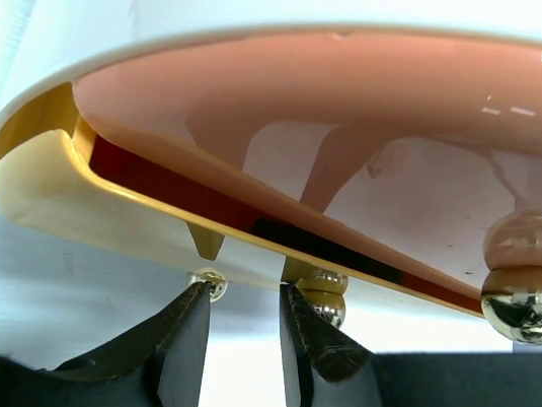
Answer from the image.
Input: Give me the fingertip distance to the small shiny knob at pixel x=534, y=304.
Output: 3.6 inches
